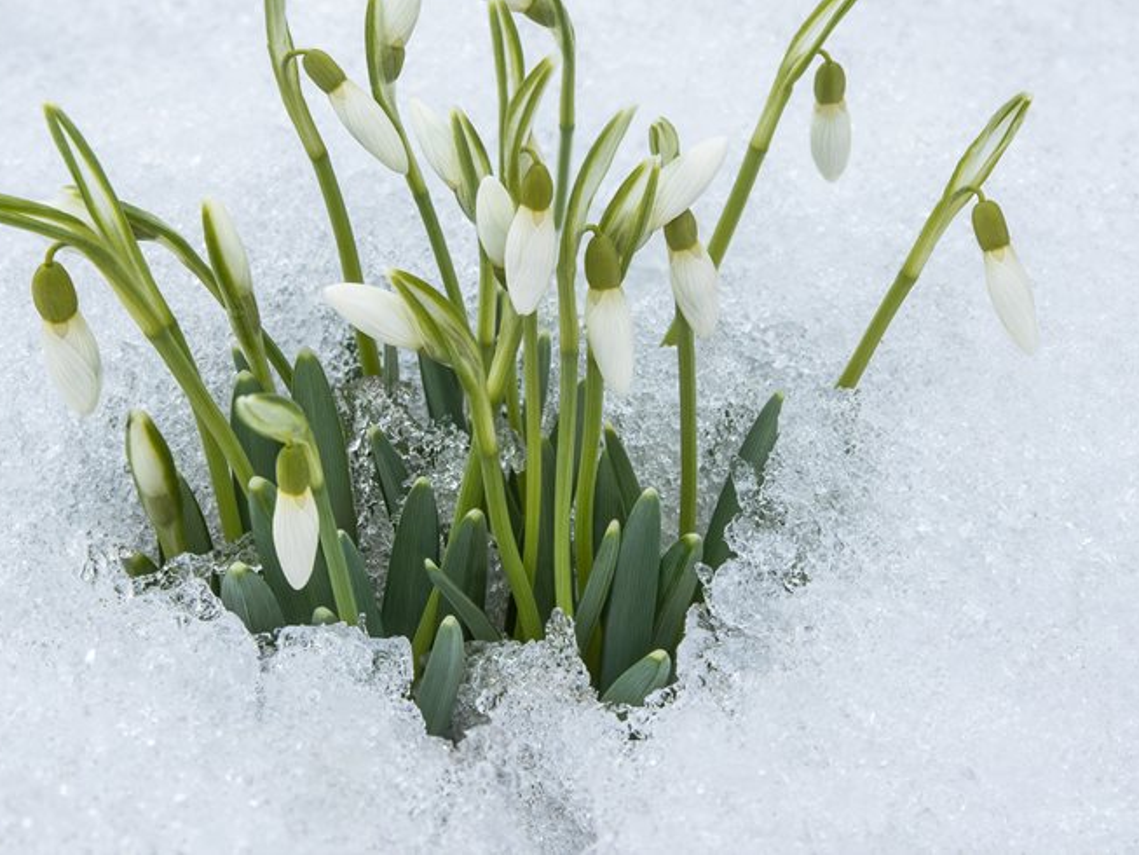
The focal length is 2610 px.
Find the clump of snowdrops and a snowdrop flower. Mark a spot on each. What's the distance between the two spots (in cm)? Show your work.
Clump of snowdrops: pixel (473, 346), depth ≈ 39.6 cm
Snowdrop flower: pixel (1005, 276), depth ≈ 40.6 cm
Offset across the image ≈ 8.3 cm
Depth offset = 40.6 - 39.6 = 1.0 cm
Straight-line distance = √(offset across the image² + depth offset²) = √(8.3² + 1.0²) = 8.4 cm
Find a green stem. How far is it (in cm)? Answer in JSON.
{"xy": [588, 468], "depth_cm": 42.4}
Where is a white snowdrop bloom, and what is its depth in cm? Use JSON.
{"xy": [607, 316], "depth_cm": 37.6}
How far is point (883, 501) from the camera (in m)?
0.46
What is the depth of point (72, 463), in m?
0.47
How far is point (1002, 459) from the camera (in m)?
0.47
